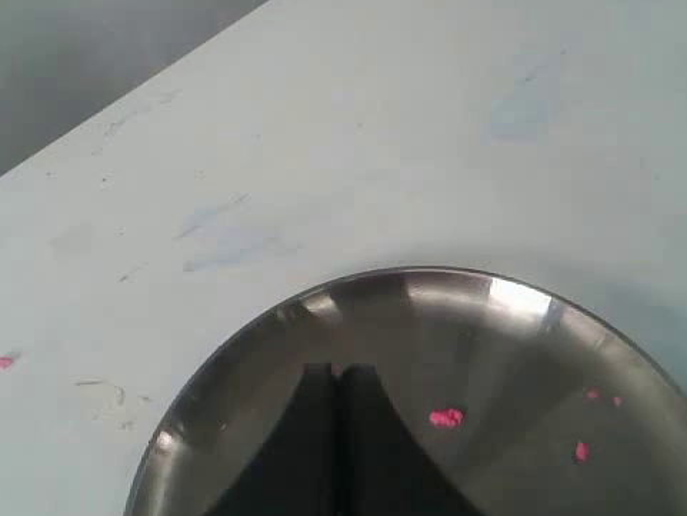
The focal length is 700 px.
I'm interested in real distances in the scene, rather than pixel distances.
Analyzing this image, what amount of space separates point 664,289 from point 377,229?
0.163 meters

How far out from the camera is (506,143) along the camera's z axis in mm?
474

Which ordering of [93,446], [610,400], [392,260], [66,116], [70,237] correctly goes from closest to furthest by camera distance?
[610,400] → [93,446] → [392,260] → [70,237] → [66,116]

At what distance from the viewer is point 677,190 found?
425 millimetres

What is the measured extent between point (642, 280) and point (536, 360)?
80mm

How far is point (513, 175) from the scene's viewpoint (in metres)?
0.452

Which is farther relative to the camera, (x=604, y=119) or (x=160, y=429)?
(x=604, y=119)

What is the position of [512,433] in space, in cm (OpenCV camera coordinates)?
(7.9, 8.2, 33.8)

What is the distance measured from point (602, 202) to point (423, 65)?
0.190 meters

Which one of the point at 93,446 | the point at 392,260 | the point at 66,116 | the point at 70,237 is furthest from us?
the point at 66,116

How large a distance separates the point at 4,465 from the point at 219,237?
0.572 feet

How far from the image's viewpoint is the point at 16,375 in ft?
1.321

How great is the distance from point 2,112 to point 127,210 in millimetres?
180

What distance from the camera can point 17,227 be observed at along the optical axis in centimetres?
48.5

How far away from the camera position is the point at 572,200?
1.413 ft

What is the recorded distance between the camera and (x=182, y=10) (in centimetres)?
64.1

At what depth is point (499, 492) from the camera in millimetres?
322

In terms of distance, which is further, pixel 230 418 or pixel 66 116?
pixel 66 116

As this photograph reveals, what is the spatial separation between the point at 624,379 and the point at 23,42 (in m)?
0.499

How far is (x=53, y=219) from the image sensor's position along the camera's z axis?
48.5 centimetres

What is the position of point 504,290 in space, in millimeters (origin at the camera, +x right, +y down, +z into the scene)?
(85, 17, 375)

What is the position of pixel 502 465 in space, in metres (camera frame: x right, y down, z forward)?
(0.072, 0.094, 0.329)

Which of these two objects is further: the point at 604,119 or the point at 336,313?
the point at 604,119
